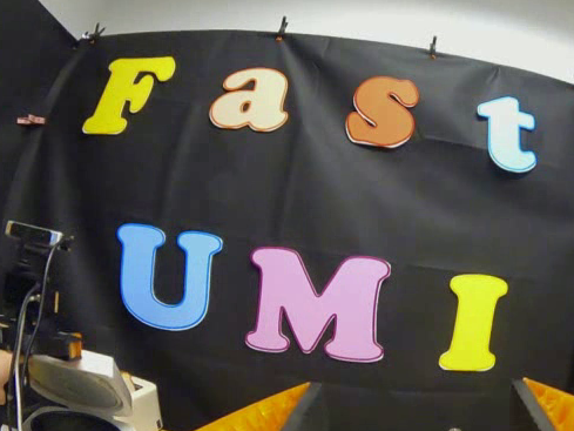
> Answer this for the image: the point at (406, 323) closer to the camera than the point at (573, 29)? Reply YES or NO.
YES
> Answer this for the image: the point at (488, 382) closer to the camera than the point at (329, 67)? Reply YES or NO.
YES
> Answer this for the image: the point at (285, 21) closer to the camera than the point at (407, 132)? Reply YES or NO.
NO
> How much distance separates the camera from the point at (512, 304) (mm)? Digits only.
843
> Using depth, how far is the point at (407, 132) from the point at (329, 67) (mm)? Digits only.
374
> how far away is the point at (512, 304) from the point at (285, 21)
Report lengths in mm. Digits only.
1403
